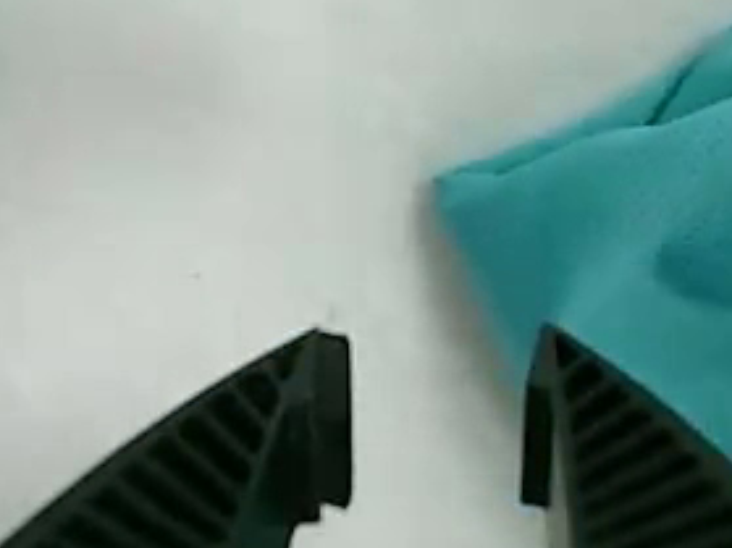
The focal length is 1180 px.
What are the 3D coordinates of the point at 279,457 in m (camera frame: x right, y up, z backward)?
(-0.008, -0.018, -0.116)

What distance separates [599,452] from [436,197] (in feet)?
0.263

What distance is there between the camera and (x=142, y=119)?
0.598 ft

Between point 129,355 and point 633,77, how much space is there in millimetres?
91

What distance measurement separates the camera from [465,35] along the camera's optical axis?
17.5 centimetres

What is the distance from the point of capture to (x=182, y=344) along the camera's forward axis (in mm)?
194

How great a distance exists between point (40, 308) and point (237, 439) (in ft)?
0.288

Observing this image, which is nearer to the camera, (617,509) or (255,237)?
(617,509)

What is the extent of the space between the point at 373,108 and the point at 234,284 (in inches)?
1.43

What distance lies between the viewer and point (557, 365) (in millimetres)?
125

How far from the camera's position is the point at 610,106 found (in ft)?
0.581

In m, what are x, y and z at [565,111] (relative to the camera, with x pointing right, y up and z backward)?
(0.030, 0.025, -0.178)

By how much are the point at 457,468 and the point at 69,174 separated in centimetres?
7.9

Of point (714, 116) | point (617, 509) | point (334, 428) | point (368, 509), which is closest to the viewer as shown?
point (617, 509)

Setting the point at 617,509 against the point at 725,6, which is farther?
the point at 725,6

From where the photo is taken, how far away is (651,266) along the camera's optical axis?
0.571 feet

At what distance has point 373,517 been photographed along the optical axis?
0.661ft

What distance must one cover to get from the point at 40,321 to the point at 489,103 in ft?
0.263

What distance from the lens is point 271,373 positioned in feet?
0.410

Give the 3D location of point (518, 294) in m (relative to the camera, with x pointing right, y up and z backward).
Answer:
(0.023, -0.003, -0.179)

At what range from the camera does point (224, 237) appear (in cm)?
18.8

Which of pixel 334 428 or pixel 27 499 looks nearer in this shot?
pixel 334 428

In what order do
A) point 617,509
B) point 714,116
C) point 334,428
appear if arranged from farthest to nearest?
point 714,116 > point 334,428 > point 617,509
